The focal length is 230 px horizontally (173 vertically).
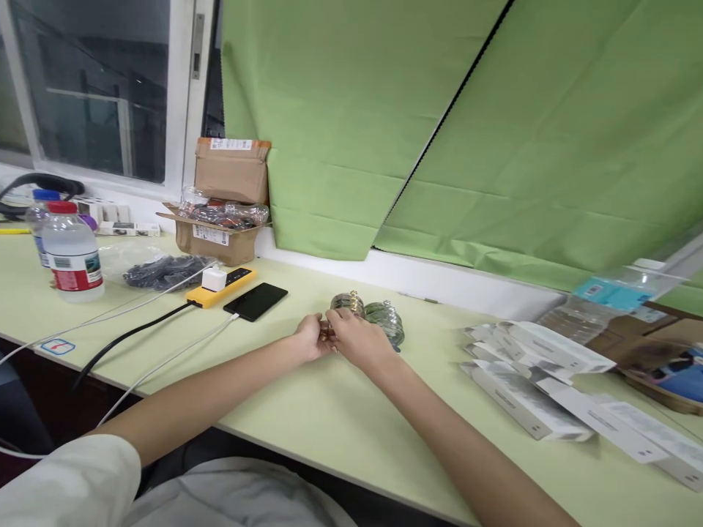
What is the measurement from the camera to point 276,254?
2.344 ft

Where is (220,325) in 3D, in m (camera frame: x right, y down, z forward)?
(-0.240, 0.153, 0.378)

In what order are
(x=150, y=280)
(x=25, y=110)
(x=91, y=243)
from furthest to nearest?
(x=25, y=110), (x=150, y=280), (x=91, y=243)

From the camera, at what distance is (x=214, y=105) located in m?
0.73

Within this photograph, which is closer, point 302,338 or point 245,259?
point 302,338

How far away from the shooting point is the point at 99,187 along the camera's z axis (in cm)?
61.6

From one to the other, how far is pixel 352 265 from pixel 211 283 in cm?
44.8

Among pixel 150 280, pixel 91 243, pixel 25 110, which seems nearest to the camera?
pixel 91 243

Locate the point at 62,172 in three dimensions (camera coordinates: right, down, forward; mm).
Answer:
(-1130, -489, 610)

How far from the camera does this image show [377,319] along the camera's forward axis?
1.673 feet

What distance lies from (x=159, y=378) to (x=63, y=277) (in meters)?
0.27

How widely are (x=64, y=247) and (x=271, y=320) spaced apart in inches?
14.99

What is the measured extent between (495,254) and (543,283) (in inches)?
6.86

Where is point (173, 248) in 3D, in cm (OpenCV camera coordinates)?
(-53.0, -5.9, 56.9)

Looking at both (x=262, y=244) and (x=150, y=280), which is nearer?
(x=150, y=280)

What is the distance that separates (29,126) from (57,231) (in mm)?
1029

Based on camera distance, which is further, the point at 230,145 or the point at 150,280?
the point at 230,145

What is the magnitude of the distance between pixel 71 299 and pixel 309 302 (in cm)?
47.2

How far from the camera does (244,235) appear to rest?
0.56 metres

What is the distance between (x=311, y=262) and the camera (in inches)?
28.65

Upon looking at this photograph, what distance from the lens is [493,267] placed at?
2.955ft

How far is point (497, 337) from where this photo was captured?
649 millimetres

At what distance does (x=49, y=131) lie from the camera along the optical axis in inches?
22.63
